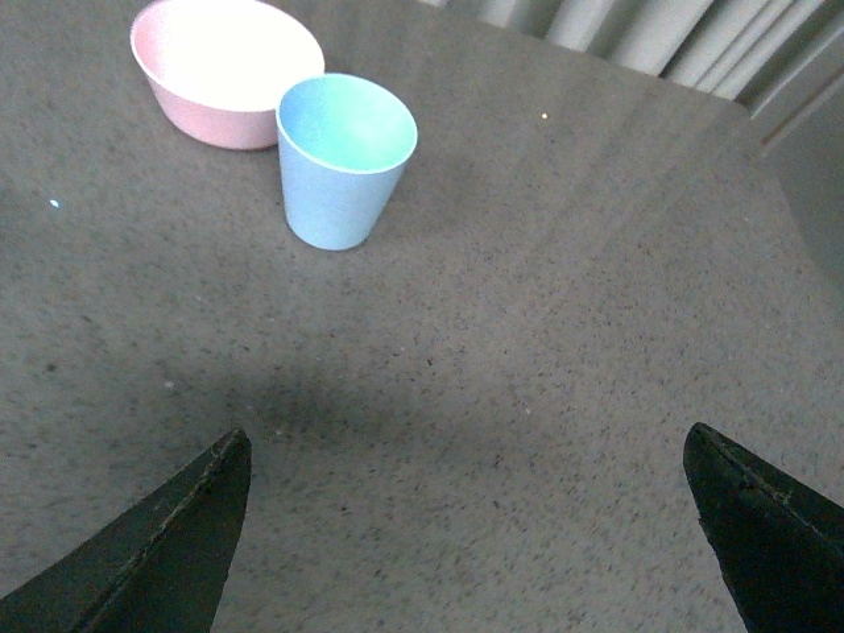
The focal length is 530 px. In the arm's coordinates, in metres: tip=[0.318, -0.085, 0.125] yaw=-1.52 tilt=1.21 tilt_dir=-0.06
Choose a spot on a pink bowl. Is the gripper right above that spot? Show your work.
Pink bowl: pixel (220, 60)
Where the gripper would land: (315, 609)
Offset right in the picture ≈ -0.127 m
Offset up in the picture ≈ 0.348 m
Picture right, in the arm's axes = (cos(yaw), sin(yaw)) = (cos(-1.52), sin(-1.52)) = (0.051, -0.999)
Picture up, in the arm's axes = (-sin(yaw), cos(yaw)) = (0.999, 0.051)
Move = offset right × picture right + offset up × picture up = -0.127 × (0.051, -0.999) + 0.348 × (0.999, 0.051) = (0.341, 0.145) m
Target = tip + move = (0.318, -0.085) + (0.341, 0.145) = (0.659, 0.060) m
Length of the move = √(0.341² + 0.145²) = 0.371 m
Lined up (within 0.02 m)? 0.371 ≥ 0.02, so no
